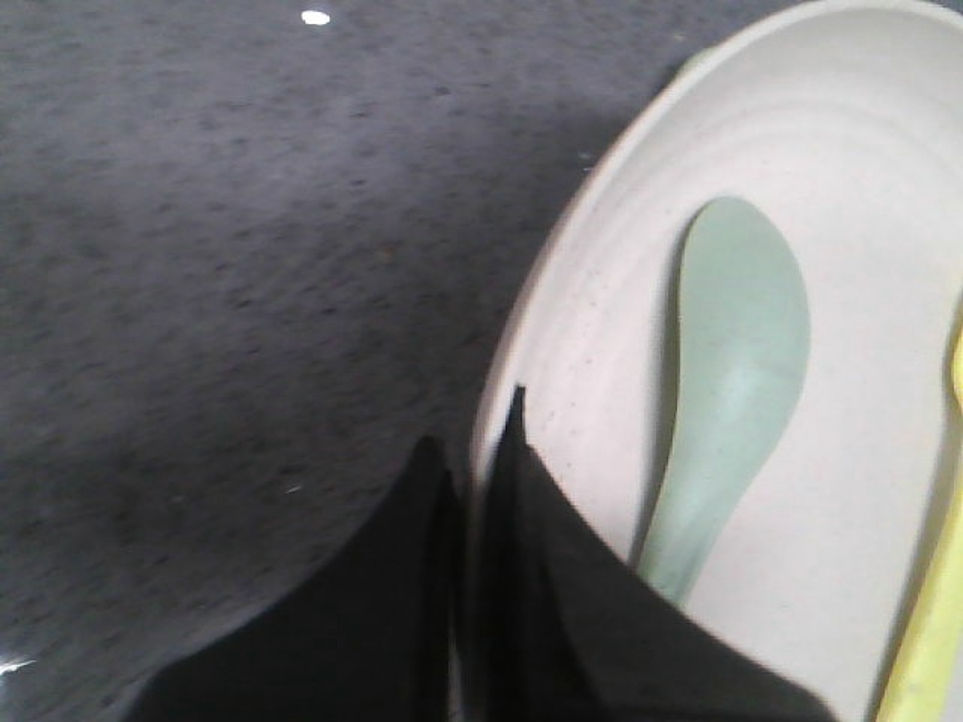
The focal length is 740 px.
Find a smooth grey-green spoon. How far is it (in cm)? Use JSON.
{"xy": [744, 312], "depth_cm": 17.9}
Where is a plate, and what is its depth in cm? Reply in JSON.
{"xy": [820, 116], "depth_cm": 18.1}
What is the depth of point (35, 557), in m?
0.180
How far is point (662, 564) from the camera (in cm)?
16.9
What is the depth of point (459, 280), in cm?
23.9
